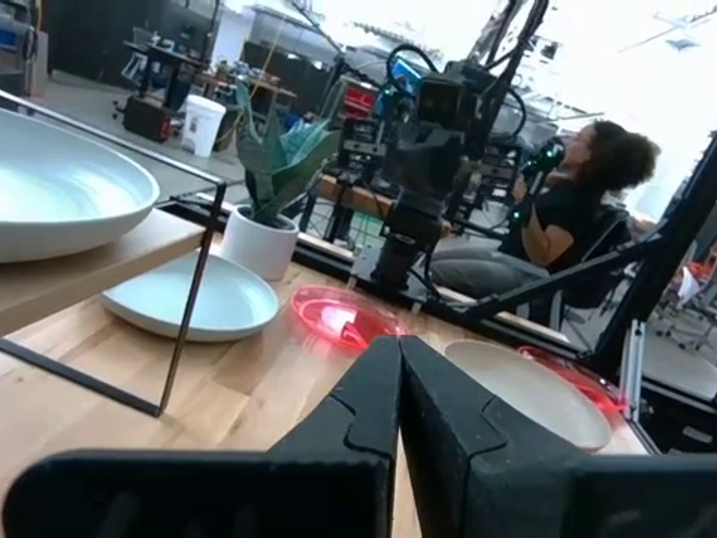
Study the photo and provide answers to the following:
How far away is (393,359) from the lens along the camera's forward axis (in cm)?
9.0

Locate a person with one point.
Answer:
[580,189]

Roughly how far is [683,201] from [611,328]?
0.664 ft

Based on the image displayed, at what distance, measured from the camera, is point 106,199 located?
0.27m

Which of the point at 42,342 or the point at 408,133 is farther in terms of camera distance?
the point at 408,133

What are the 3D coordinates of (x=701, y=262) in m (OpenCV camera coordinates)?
(2.593, -0.051, 3.626)

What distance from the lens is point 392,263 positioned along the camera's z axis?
2.396ft

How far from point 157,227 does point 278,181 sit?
366 millimetres

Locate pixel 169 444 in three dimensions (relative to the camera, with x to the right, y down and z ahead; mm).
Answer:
(-126, 117, 321)

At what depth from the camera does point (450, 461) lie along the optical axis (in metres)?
0.07

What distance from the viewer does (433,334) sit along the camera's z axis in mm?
671

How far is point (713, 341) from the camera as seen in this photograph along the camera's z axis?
11.359 feet

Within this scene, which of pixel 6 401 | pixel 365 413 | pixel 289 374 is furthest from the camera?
pixel 289 374

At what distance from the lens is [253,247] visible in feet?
2.06

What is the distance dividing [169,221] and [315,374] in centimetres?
23.2

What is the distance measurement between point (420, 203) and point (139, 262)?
1.700 ft

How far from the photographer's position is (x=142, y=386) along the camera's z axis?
1.196 ft

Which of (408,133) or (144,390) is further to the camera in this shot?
(408,133)
